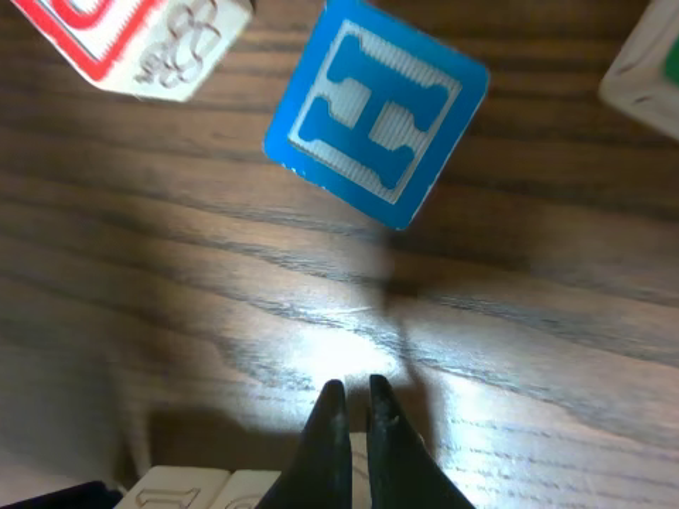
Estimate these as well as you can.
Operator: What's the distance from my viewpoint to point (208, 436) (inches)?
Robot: 5.5 inches
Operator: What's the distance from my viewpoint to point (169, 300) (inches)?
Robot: 5.2 inches
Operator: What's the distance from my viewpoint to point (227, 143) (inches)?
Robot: 4.6 inches
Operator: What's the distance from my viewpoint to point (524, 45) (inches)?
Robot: 3.8 inches
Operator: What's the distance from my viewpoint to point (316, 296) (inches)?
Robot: 4.7 inches
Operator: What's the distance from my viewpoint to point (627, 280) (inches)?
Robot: 4.0 inches
